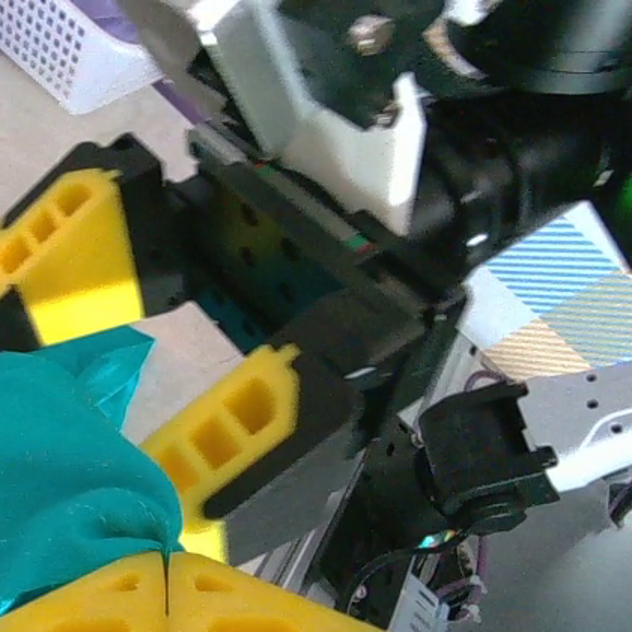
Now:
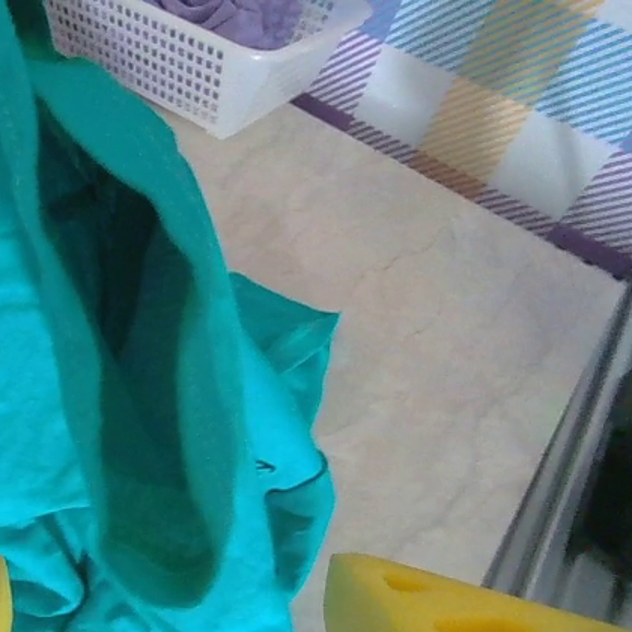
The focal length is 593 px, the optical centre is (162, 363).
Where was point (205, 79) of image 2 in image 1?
[63, 50]
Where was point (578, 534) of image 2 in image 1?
[315, 567]
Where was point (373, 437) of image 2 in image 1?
hidden
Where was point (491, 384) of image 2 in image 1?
hidden
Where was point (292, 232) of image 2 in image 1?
hidden
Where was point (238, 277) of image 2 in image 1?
hidden
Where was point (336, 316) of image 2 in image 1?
[151, 343]
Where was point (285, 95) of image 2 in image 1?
[146, 80]
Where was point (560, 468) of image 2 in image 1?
[315, 504]
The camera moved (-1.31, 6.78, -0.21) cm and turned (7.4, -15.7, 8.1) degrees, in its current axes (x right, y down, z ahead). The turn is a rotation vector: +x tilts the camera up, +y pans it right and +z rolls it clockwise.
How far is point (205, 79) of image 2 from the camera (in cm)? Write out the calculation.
In image 1: (63, 50)
Lens distortion: small
Without the rotation = (63, 50) rotated by (-7.4, 15.7, -8.1) degrees = (192, 151)
Disparity in y = 151 - 79 = 72 px
Pixels from centre = 151 - 363 = -212 px
Depth = (focal length · move down - pixels from centre · move ahead) / disparity = (593 · 6.78 - (-212) · (-0.21)) / 72 = (4020.54 - 44.52) / 72 = 3976.02 / 72 = 55.2 cm
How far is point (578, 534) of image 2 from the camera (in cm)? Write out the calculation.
In image 1: (315, 567)
Lens distortion: small
Without the rotation = (315, 567) rotated by (-7.4, 15.7, -8.1) degrees = (563, 650)
Disparity in y = 650 - 534 = 116 px
Pixels from centre = 650 - 363 = 287 px
Depth = (focal length · move down - pixels from centre · move ahead) / disparity = (593 · 6.78 - 287 · (-0.21)) / 116 = (4020.54 - (-60.27)) / 116 = 4080.81 / 116 = 35.2 cm
